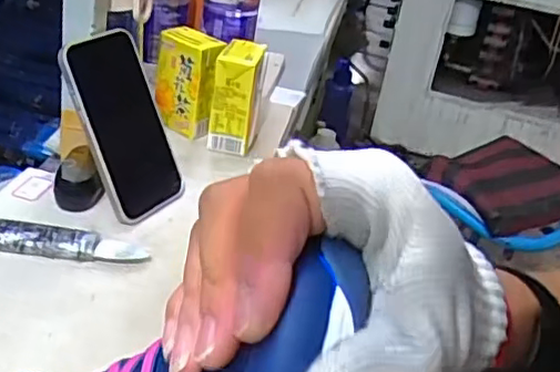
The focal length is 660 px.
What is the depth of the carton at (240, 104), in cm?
69.2
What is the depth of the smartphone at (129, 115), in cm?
58.0
